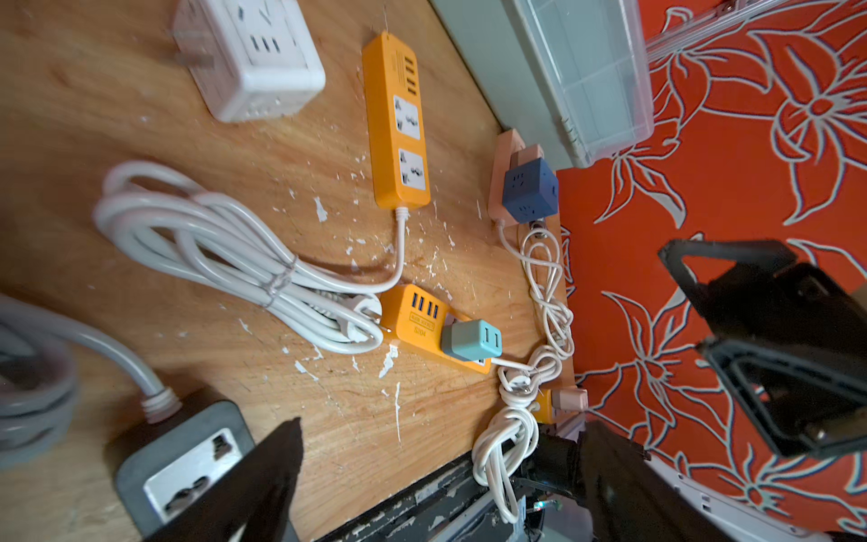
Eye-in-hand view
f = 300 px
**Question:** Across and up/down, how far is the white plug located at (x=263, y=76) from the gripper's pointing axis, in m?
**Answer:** Left 0.099 metres / up 0.099 metres

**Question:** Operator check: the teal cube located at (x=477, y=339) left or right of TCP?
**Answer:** Right

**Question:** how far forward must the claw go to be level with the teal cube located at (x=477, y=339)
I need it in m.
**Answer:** 0.150 metres

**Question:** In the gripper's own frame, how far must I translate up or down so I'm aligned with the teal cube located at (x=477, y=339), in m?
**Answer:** Down 0.091 metres

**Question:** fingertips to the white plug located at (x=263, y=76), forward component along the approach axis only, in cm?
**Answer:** 13.5 centimetres

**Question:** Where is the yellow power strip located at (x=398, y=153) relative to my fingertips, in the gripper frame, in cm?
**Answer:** Left 3.7 centimetres / up 4.5 centimetres / forward 23.6 centimetres

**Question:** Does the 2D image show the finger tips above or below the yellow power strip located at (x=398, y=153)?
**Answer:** Below

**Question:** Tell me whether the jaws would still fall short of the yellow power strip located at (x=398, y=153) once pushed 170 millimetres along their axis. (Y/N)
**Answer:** Y

